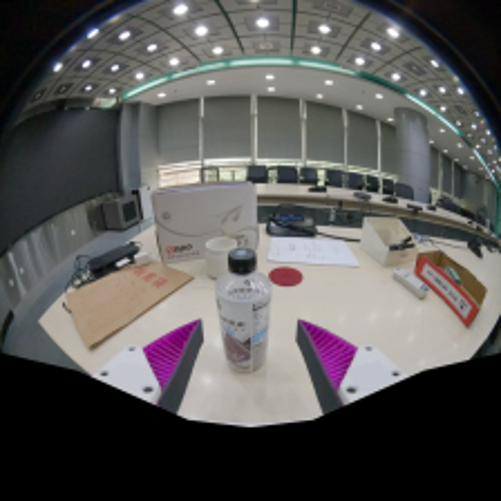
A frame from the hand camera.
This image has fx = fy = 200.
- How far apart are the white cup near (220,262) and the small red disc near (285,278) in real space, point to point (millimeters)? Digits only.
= 171
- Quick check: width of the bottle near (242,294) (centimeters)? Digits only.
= 5.3
